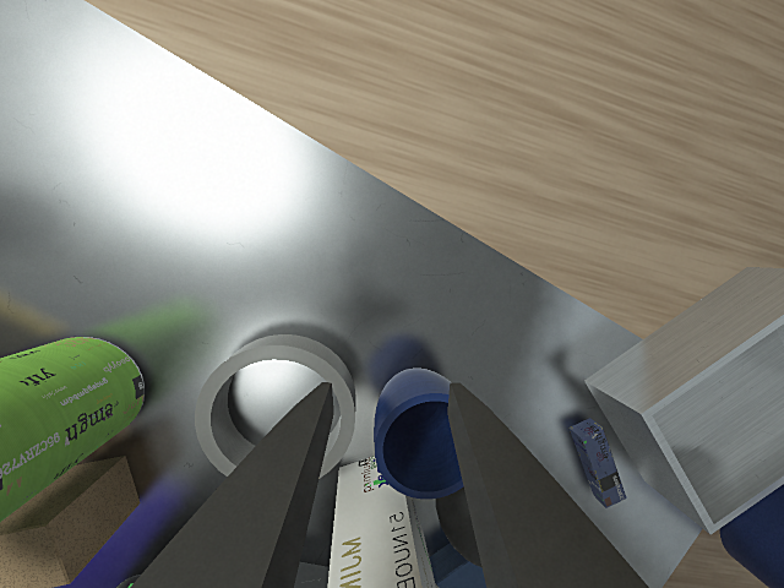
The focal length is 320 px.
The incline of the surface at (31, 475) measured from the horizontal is 89 degrees.
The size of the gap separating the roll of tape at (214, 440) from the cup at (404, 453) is 12 mm.
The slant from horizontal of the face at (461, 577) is 0 degrees.
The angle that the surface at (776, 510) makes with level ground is 90 degrees.
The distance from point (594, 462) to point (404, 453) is 144 mm.
